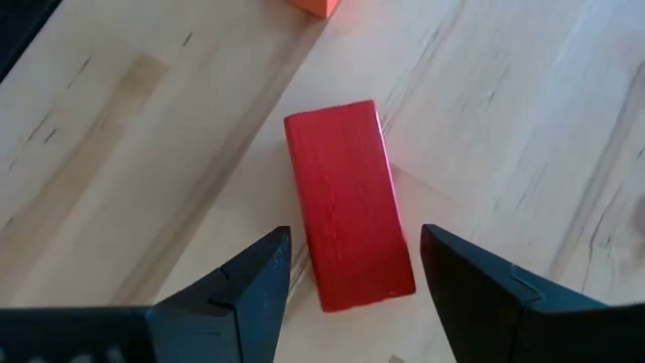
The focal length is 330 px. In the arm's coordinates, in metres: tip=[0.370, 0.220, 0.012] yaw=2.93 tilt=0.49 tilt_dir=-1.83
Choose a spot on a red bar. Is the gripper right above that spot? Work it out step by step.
Red bar: at (348, 202)
Going straight down, the gripper lands at: (360, 238)
Error right in the image ≈ -0.005 m
Error up in the image ≈ 0.011 m
Image right, in the arm's axes = (cos(yaw), sin(yaw)) = (cos(2.93), sin(2.93)) = (-0.978, 0.210)
Image up, in the arm's axes = (-sin(yaw), cos(yaw)) = (-0.210, -0.978)
Move = error right × image right + error up × image up = -0.005 × (-0.978, 0.210) + 0.011 × (-0.210, -0.978) = (0.003, -0.012) m
New position = tip + move = (0.370, 0.220) + (0.003, -0.012) = (0.373, 0.208) m
Length of the move = √(0.003² + (-0.012)²) = 0.012 m
Lined up (within 0.02 m)? 0.012 < 0.02, so yes
